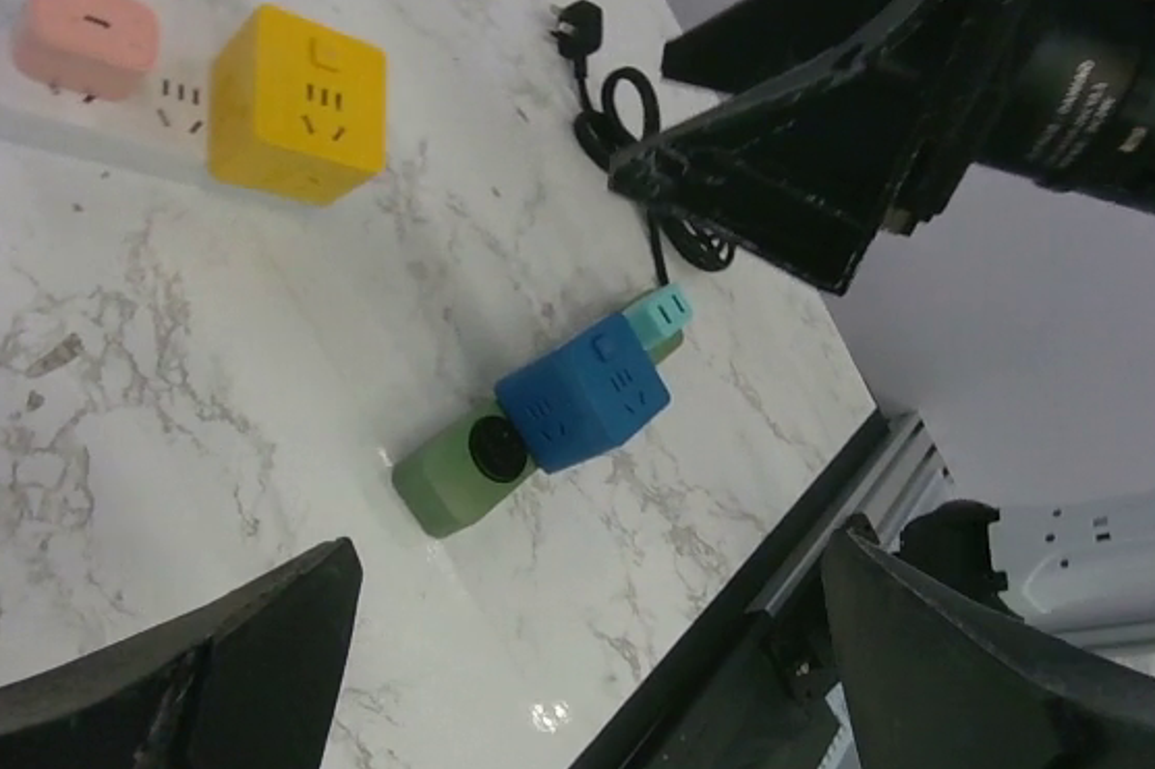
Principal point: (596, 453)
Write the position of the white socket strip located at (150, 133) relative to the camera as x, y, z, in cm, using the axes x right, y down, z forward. (-19.9, -14.2, 35.8)
